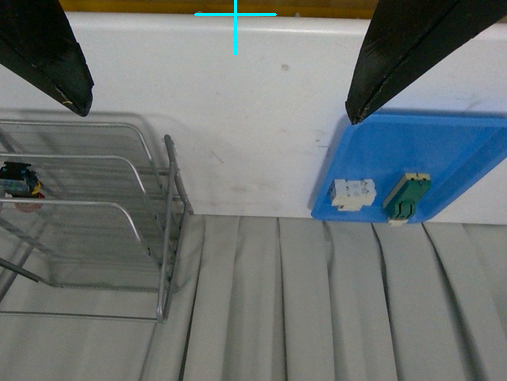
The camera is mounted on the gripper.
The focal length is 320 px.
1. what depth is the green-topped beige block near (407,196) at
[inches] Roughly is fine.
24 in
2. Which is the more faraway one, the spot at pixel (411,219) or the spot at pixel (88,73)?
the spot at pixel (411,219)
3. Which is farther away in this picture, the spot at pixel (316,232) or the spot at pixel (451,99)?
the spot at pixel (316,232)
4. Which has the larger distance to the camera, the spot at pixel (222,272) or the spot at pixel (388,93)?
the spot at pixel (222,272)
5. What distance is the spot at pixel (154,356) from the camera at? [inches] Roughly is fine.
23 in
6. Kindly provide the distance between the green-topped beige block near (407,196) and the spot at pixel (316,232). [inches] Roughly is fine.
9 in
